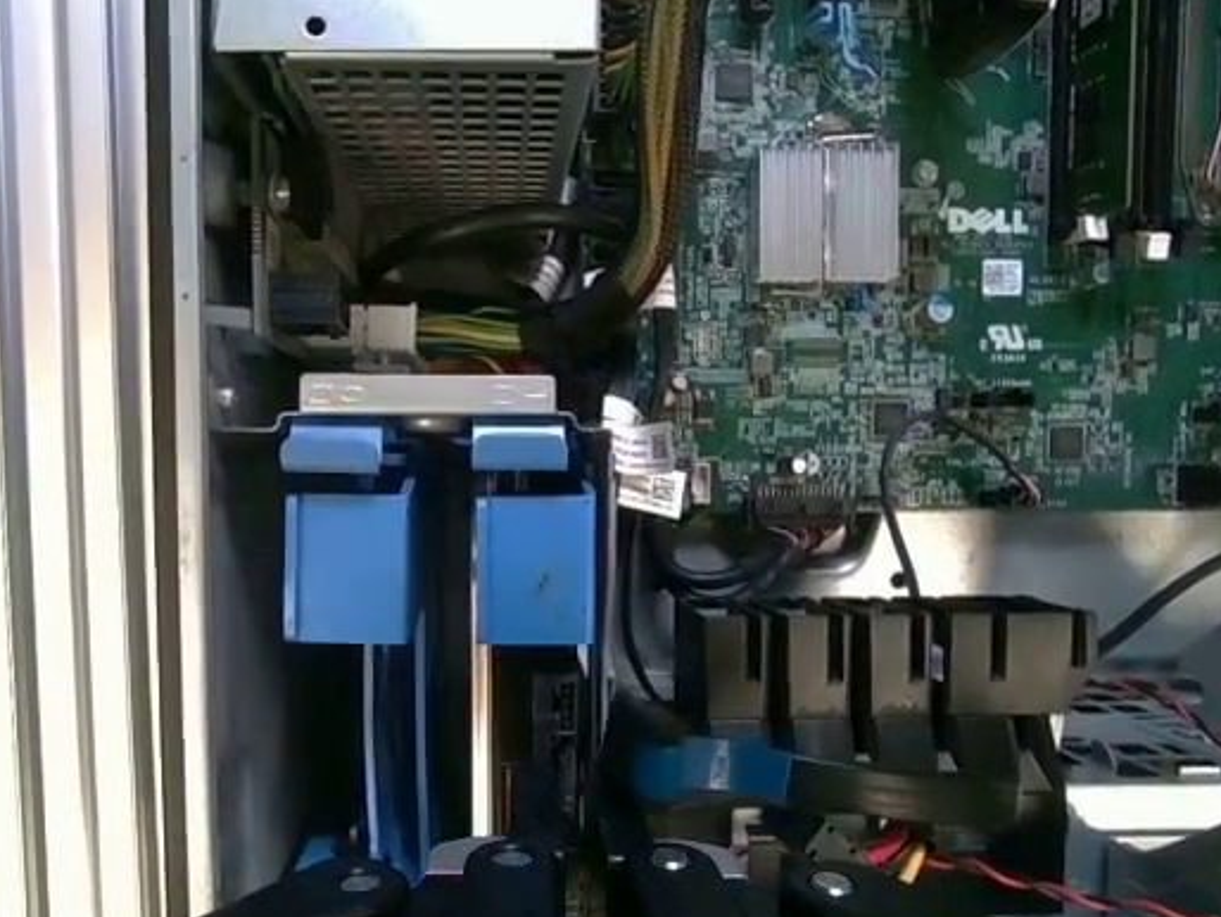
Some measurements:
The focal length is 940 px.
A gripper closing on the heatsink at (825, 195) needs an opening of about five centimetres.
